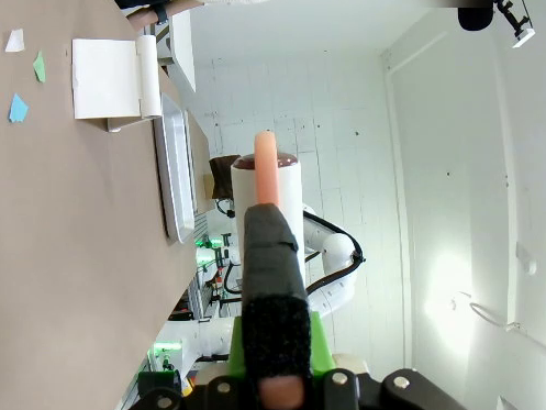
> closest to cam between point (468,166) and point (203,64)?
Going with point (468,166).
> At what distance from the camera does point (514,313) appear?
Around 2.27 m.
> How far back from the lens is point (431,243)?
It's roughly 3.62 m from the lens.
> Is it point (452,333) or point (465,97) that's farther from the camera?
Point (452,333), by depth.
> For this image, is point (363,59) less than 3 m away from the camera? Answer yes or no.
no
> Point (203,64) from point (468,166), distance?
Approximately 3.10 m.
